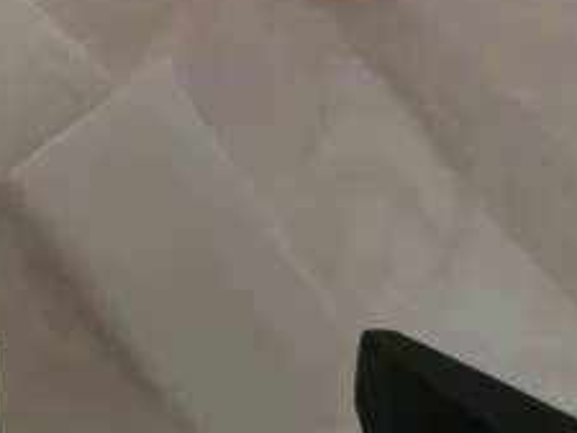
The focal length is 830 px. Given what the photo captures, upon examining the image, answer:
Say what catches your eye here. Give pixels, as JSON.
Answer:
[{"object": "tan block", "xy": [196, 280]}]

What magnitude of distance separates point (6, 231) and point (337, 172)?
0.061 meters

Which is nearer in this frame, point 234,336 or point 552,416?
point 552,416

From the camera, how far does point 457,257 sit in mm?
166

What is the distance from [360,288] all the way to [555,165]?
0.046m

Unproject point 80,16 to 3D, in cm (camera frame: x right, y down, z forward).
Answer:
(-3.6, -3.5, 13.9)

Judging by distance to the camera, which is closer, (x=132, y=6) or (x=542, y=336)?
(x=132, y=6)

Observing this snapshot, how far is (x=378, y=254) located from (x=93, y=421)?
60 millimetres

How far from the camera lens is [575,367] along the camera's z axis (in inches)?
6.91

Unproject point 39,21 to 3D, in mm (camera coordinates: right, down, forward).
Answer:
(-43, -33, 136)

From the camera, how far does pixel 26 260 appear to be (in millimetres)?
135

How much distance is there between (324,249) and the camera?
0.156 meters

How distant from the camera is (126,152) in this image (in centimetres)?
13.4

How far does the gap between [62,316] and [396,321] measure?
2.44 inches

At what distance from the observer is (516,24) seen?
0.560ft

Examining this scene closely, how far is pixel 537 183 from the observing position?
172mm

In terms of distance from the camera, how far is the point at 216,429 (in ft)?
0.485

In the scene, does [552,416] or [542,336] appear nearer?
[552,416]
